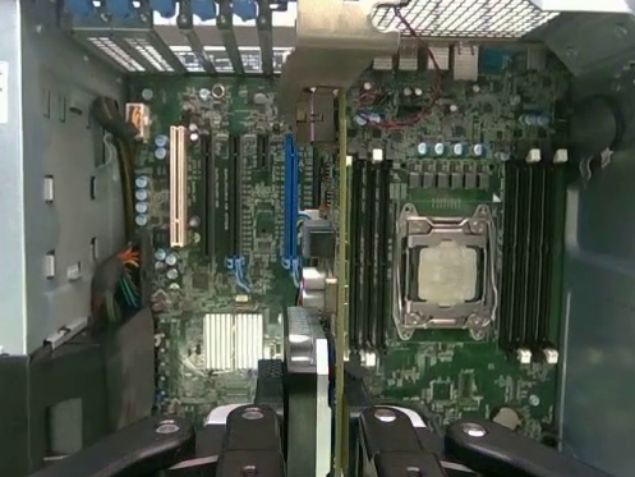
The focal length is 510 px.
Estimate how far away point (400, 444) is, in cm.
9.4
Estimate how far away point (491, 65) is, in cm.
36.3
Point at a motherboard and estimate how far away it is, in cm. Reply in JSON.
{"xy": [456, 205], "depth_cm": 37.4}
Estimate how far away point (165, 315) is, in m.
0.375
